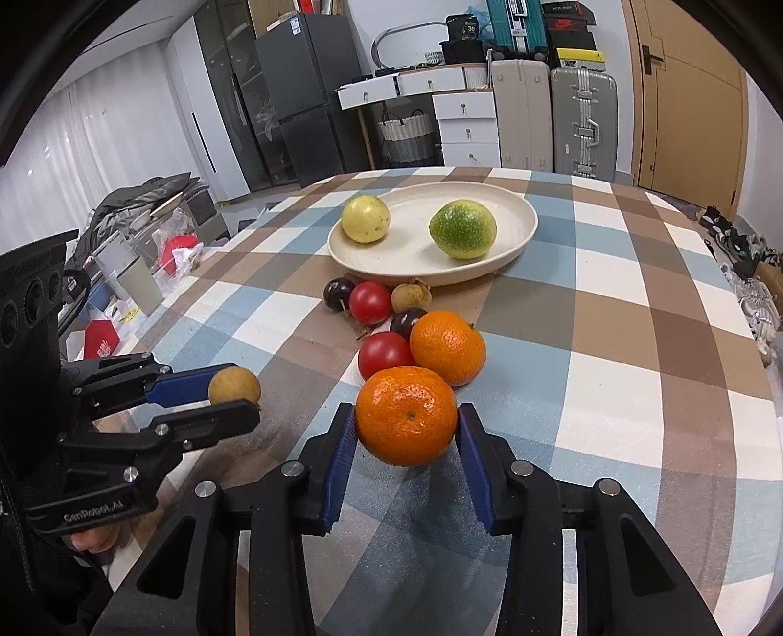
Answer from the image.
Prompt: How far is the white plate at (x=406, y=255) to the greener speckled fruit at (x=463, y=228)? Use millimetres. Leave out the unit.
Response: 70

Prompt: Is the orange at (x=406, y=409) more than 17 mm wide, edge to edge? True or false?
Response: true

